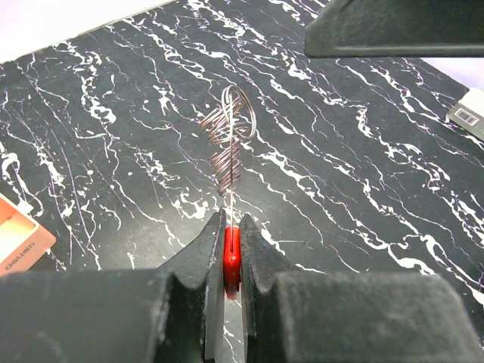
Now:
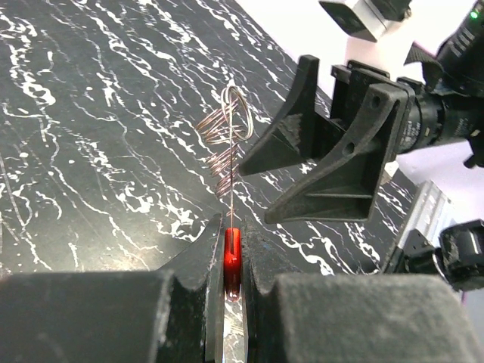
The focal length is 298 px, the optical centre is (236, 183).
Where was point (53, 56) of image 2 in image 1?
[114, 78]
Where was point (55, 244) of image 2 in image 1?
[116, 254]
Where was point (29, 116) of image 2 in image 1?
[95, 136]
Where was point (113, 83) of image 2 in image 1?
[167, 92]
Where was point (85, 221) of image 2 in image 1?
[142, 230]
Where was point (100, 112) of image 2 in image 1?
[156, 122]
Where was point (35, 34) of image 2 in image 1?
[100, 62]
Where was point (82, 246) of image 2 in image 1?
[139, 256]
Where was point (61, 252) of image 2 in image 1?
[121, 261]
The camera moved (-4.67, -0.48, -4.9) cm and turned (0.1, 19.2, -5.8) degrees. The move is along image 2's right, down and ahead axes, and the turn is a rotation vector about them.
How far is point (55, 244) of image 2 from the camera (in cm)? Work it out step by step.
Same point in image 1: (116, 254)
Lens distortion: small
Without the rotation = (116, 254) rotated by (-0.1, -19.2, 5.8) degrees = (-33, 250)
Shift in x = -33 − 55 = -88 px
Pixels from centre = -33 − 236 = -269 px
Depth = (focal length × move right − pixels from centre × move ahead) ÷ shift = (298 × (-4.67) − (-269) × (-4.9)) ÷ (-88) = (-1391.66 − 1318.1) ÷ (-88) = -2709.76 ÷ (-88) = 30.8 cm
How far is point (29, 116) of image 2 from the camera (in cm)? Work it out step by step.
Same point in image 1: (95, 136)
Lens distortion: small
Without the rotation = (95, 136) rotated by (-0.1, -19.2, 5.8) degrees = (-49, 101)
Shift in x = -49 − 29 = -78 px
Pixels from centre = -49 − 236 = -285 px
Depth = (focal length × move right − pixels from centre × move ahead) ÷ shift = (298 × (-4.67) − (-285) × (-4.9)) ÷ (-78) = (-1391.66 − 1396.5) ÷ (-78) = -2788.16 ÷ (-78) = 35.7 cm
